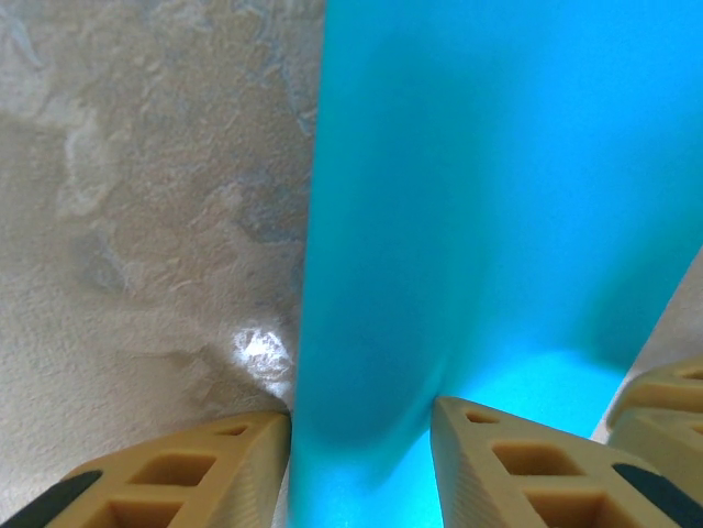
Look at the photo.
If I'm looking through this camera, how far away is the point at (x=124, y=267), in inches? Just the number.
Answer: 2.5
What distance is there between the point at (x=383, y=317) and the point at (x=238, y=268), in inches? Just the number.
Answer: 1.1
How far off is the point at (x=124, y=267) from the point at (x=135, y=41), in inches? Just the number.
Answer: 1.2
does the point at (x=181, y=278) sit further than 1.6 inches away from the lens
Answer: Yes
